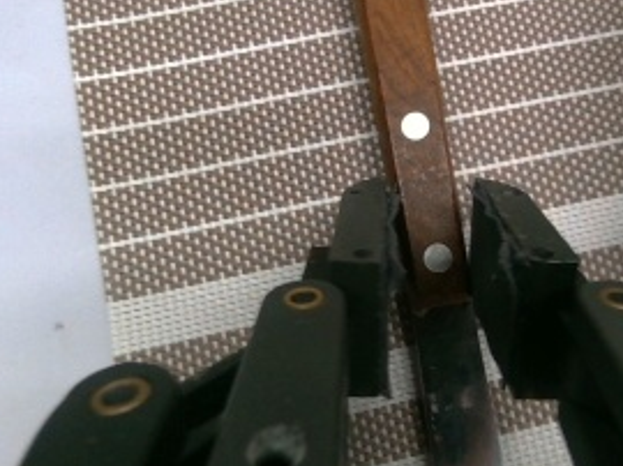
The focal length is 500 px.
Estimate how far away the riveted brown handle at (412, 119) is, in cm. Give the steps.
True size ≈ 1.3 cm
Edges: (378, 125), (441, 115)
Size in the image = √((441 − 378)² + (125 − 115)²) = 64 px
Distance from the camera = focal length × true size ÷ size in the image = 500 × 1.3 ÷ 64 = 10.2 cm
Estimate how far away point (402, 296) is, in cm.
9.9
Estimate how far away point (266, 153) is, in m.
0.11
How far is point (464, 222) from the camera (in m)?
0.10
